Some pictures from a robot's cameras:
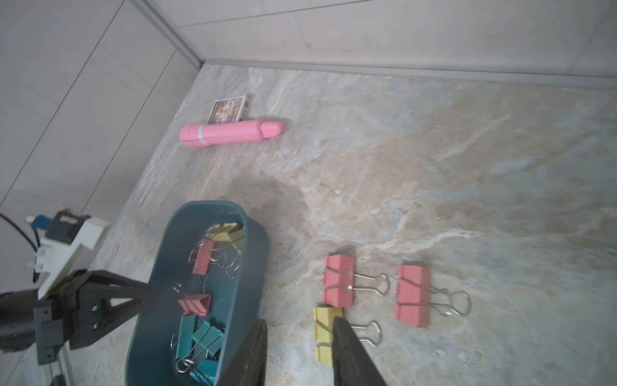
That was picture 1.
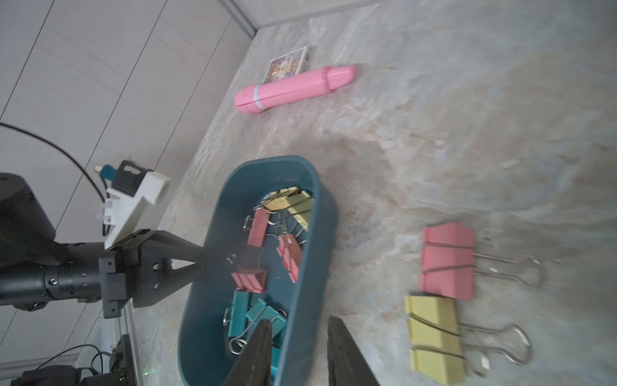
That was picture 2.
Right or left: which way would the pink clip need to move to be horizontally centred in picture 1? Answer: right
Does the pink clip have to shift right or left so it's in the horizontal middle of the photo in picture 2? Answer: left
